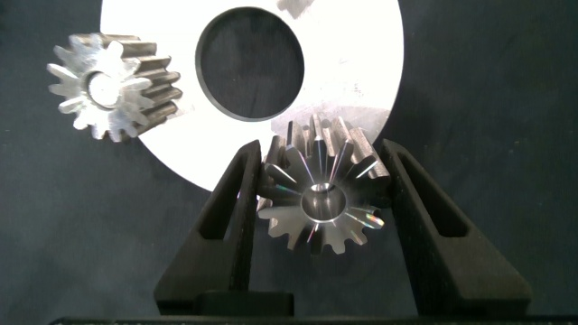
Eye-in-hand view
* **nearest to cam (the larger gear|the spot at 342,305):** larger gear
* **round silver disc (x, y):** 362,81
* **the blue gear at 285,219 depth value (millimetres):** not found
